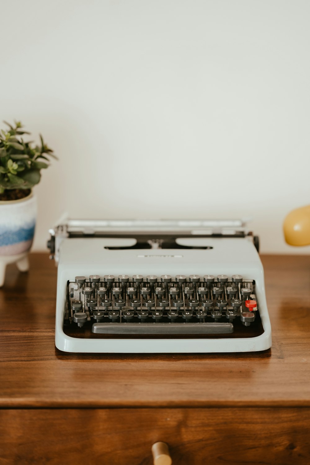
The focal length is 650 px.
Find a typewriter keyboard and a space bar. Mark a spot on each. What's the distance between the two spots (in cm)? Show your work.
Typewriter keyboard: pixel (162, 305), depth ≈ 84.9 cm
Space bar: pixel (162, 328), depth ≈ 83.5 cm
Offset across the image ≈ 2.8 cm
Depth offset = 84.9 - 83.5 = 1.4 cm
Total distance = √(offset across the image² + depth offset²) = √(2.8² + 1.4²) = 3.1 cm
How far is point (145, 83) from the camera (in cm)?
107.3
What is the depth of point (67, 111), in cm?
108.8
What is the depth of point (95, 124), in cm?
109.5
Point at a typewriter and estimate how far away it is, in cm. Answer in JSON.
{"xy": [159, 286], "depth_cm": 88.8}
